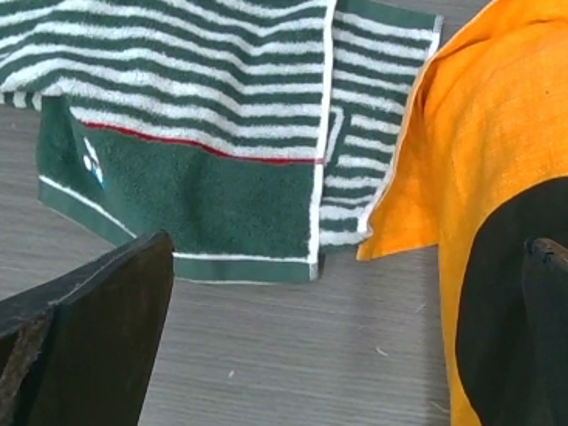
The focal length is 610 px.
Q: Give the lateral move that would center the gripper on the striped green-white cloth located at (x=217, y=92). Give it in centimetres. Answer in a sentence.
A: I need to move sideways to line up with the striped green-white cloth located at (x=217, y=92), and the move is 9.1 cm left.
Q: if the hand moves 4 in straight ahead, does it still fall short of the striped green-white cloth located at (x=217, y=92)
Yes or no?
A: yes
